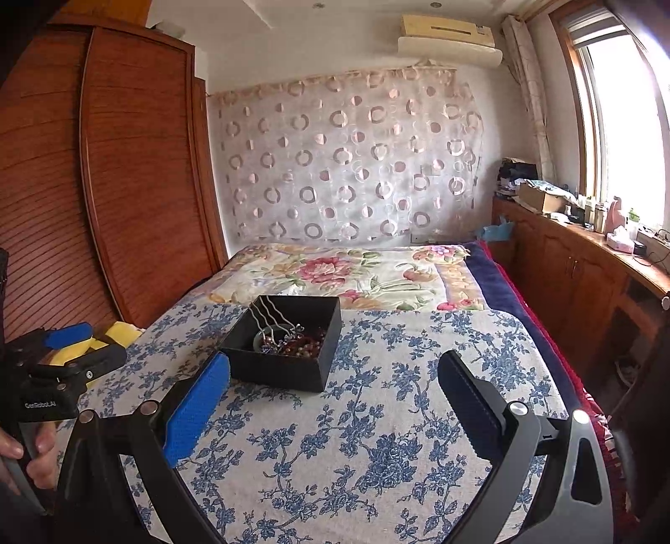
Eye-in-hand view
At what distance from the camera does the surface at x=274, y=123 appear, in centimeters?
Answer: 185.2 centimeters
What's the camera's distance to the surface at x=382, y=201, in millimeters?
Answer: 2048 millimeters
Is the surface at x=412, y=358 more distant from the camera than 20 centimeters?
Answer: Yes
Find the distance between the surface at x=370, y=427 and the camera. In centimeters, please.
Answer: 23.2 centimeters
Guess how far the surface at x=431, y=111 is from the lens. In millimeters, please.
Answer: 1624 millimeters
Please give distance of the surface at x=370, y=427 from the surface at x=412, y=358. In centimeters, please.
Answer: 11.5 centimeters
